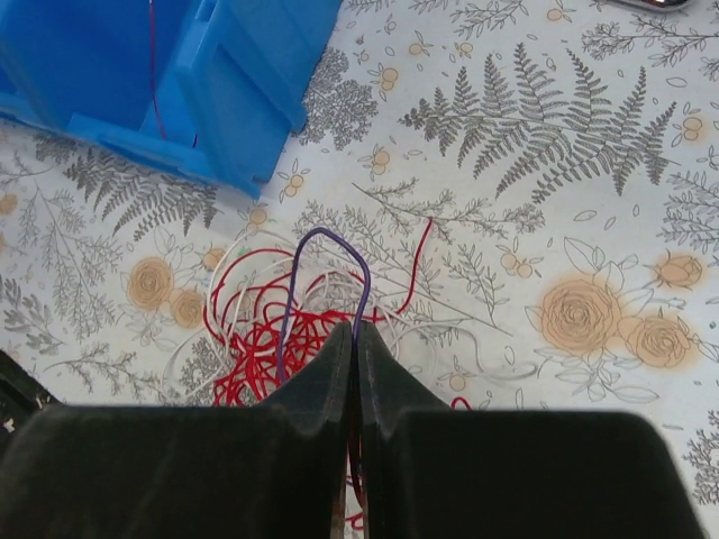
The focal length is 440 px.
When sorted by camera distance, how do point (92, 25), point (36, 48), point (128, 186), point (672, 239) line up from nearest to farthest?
point (672, 239) → point (36, 48) → point (92, 25) → point (128, 186)

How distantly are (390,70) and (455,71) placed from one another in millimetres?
44

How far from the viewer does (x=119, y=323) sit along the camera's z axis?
0.328 meters

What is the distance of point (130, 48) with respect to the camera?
0.318 metres

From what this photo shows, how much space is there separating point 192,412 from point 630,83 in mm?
306

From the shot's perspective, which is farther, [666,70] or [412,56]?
[412,56]

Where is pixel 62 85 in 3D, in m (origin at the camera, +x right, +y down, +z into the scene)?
(-0.194, -0.123, 0.285)

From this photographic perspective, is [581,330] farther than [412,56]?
No

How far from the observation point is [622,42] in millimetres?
261

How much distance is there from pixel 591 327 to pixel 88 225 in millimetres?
369

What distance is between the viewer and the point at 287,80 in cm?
27.8

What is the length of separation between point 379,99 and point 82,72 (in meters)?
0.200

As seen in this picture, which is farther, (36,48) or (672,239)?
(36,48)

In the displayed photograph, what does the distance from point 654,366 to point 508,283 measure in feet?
0.281

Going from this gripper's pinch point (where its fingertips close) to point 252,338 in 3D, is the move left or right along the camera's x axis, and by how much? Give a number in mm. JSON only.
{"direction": "left", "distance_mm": 69}

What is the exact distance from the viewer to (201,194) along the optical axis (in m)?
0.326

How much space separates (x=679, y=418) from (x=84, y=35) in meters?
0.419

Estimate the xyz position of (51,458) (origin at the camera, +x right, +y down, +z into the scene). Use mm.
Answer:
(-22, 13, 32)

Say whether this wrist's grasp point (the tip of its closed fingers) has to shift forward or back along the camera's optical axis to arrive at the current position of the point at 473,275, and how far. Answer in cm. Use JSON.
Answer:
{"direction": "forward", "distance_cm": 11.4}

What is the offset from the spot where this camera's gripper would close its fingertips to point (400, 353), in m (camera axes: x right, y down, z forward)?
(0.026, 0.028, 0.118)

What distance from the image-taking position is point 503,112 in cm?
27.3

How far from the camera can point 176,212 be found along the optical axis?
32.9 centimetres

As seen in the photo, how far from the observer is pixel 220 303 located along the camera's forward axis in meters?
0.307

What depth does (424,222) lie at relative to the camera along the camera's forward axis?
0.276 m

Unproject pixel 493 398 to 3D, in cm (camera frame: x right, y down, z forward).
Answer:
(7.6, 7.0, 24.9)

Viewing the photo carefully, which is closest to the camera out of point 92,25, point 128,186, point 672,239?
point 672,239

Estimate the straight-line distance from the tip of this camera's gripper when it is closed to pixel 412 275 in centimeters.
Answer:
12.6
